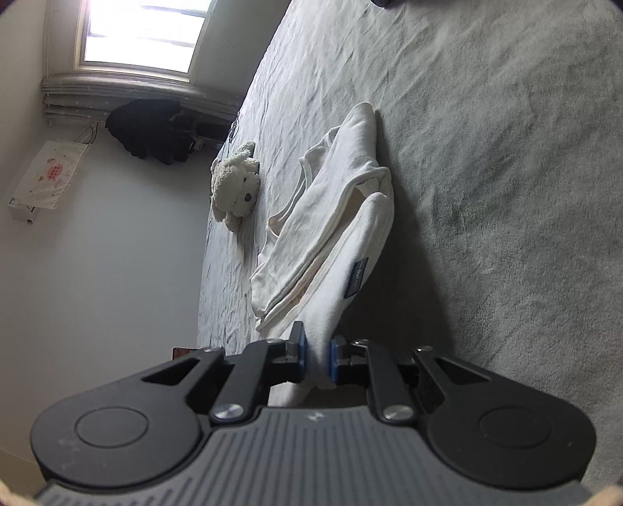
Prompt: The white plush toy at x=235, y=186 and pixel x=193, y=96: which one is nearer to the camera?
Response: The white plush toy at x=235, y=186.

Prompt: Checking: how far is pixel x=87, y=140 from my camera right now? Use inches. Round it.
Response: 80 inches.

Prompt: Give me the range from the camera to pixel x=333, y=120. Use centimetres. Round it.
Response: 37 centimetres.

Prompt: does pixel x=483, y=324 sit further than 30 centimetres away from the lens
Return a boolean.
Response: False

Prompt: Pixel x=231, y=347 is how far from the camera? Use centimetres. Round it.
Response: 68 centimetres.

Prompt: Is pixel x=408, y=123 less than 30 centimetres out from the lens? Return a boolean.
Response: True

